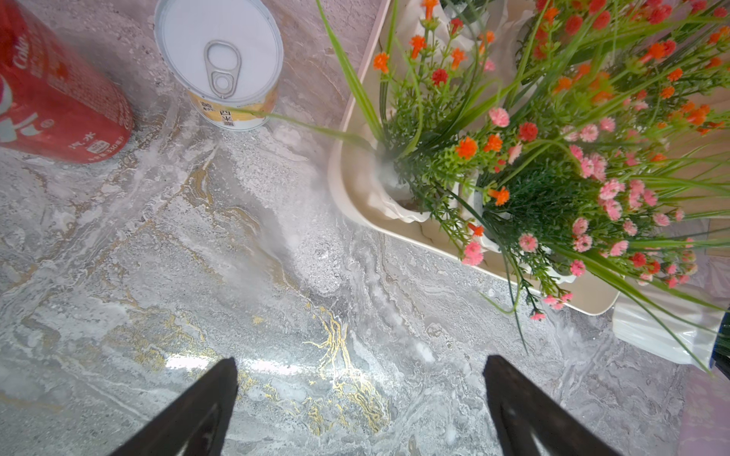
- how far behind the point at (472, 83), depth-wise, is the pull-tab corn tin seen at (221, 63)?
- 1.2in
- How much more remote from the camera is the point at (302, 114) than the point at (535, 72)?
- 3.4in
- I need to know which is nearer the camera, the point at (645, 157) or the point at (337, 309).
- The point at (645, 157)
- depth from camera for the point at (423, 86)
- 5.7in
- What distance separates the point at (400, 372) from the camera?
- 11.4in
